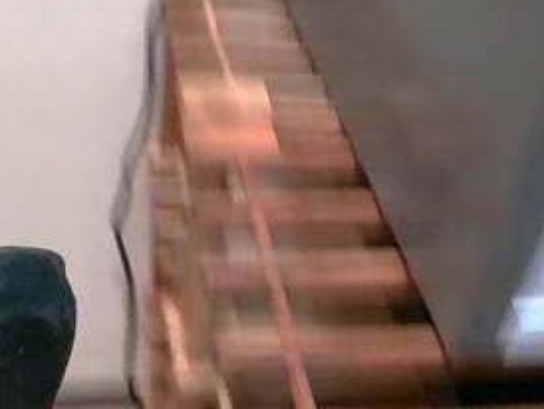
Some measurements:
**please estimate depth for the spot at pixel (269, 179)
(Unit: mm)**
Its depth is about 438 millimetres.

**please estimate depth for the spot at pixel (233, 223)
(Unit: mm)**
Its depth is about 402 millimetres.

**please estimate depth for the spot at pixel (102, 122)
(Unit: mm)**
Its depth is about 743 millimetres.

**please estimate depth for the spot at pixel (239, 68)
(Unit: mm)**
Its depth is about 526 millimetres.

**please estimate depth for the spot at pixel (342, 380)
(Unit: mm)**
Its depth is about 337 millimetres.

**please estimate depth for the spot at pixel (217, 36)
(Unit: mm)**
Its depth is about 559 millimetres.

